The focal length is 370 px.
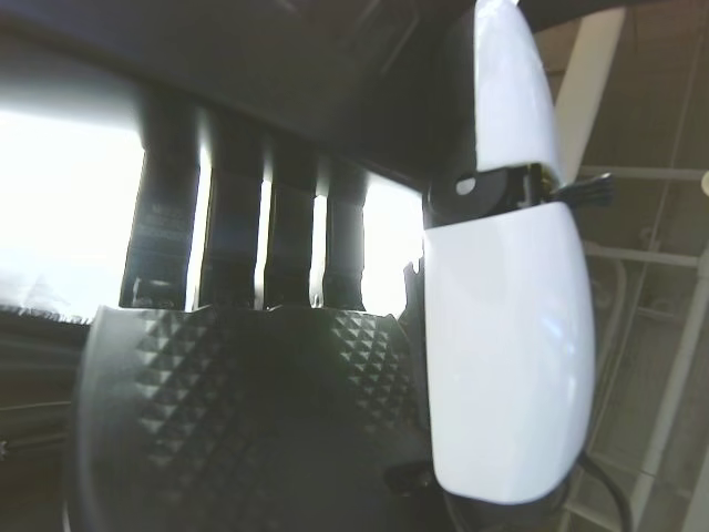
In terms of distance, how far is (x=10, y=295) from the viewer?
0.989ft

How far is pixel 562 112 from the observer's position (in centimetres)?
185.5
